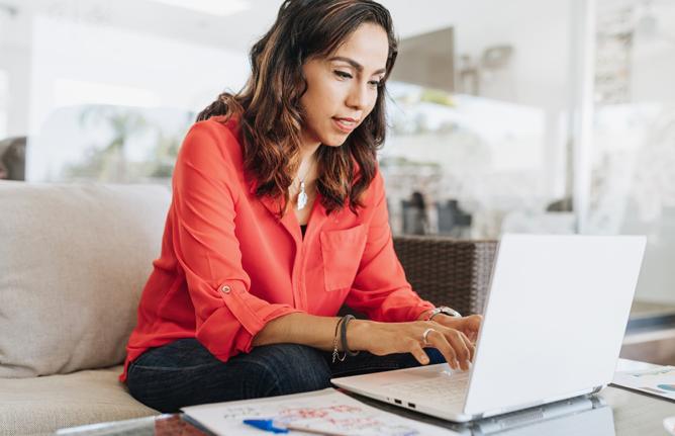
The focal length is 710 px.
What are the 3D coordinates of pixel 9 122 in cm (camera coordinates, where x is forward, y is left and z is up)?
(250, 115, 33)

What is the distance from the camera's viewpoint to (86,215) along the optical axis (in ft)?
5.53

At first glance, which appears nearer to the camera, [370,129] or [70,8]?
[370,129]

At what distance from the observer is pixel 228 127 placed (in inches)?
59.7

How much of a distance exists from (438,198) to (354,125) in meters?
2.70

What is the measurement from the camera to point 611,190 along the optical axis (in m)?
3.94

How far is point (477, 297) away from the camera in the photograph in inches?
75.0

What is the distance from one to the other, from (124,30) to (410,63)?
6.18 feet

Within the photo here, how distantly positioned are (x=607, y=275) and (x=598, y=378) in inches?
7.6

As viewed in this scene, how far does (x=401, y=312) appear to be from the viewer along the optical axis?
156 centimetres

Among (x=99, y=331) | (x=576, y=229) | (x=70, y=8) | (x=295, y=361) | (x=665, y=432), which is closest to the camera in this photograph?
(x=665, y=432)

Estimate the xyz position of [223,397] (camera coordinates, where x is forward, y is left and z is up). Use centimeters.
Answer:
(118, 19, -30)

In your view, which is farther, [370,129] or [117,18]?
[117,18]

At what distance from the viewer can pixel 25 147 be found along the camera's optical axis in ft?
8.33

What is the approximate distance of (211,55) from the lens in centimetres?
301

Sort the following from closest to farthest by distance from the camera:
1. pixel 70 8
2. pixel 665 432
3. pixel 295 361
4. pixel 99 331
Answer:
pixel 665 432, pixel 295 361, pixel 99 331, pixel 70 8

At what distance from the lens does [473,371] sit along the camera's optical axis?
0.88 m

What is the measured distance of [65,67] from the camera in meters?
2.61

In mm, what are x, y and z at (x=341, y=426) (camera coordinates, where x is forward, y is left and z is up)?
(853, -4, -249)

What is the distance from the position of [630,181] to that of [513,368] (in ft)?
10.8

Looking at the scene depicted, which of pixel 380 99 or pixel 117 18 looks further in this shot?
pixel 117 18

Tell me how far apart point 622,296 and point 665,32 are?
10.6 ft

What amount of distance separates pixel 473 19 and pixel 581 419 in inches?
135
